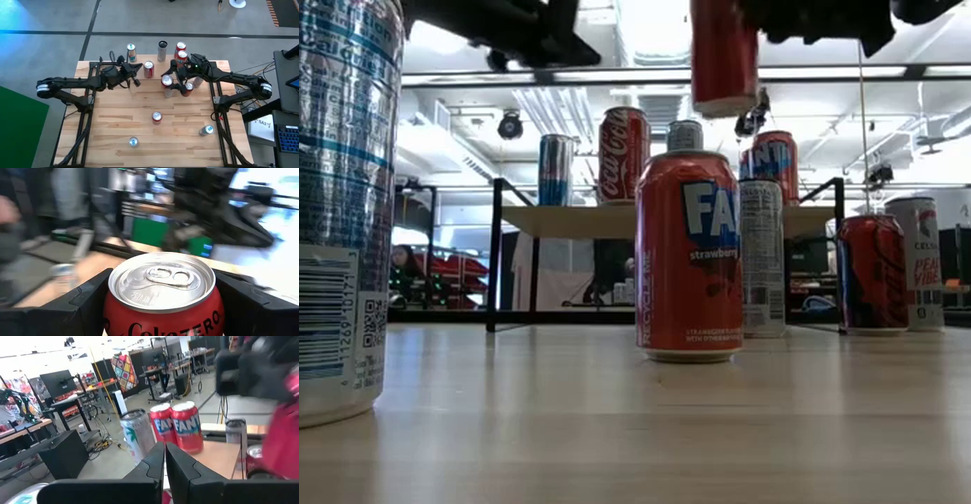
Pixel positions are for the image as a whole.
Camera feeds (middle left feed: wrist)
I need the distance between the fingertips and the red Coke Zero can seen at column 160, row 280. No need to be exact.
31 millimetres.
